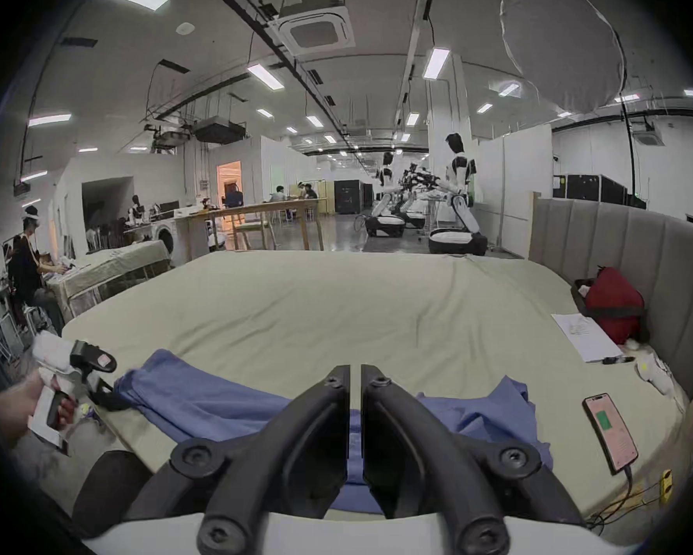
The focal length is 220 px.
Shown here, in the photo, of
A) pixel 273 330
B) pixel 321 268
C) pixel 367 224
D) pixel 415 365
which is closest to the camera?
pixel 415 365

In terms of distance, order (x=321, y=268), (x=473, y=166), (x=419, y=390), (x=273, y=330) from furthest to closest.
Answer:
(x=473, y=166) > (x=321, y=268) > (x=273, y=330) > (x=419, y=390)

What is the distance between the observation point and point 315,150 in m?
7.330

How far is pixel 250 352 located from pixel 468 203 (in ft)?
8.846

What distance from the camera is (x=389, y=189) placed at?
3.560m

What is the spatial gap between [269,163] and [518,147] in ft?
23.191

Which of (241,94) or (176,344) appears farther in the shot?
(241,94)

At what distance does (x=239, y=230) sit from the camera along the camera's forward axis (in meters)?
3.086

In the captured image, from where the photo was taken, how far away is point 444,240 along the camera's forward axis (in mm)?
2329

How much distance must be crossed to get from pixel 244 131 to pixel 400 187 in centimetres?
592.7

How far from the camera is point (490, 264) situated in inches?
35.49

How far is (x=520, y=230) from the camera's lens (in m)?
2.287

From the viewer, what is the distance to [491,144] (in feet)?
8.609

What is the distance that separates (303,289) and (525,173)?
3.065m

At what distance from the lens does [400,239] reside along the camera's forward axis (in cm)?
375.1

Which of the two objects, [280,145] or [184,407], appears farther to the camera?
[280,145]

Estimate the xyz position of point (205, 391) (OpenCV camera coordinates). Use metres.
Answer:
(-0.233, 0.187, 0.287)

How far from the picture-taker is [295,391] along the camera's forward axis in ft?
1.044

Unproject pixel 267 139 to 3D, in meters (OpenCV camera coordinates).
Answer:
(-2.713, -4.595, 6.231)

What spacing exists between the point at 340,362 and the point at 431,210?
4.156 metres

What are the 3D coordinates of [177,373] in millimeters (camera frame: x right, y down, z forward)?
(-320, 182, 315)

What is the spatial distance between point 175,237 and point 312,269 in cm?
239.7

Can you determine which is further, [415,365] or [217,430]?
[415,365]
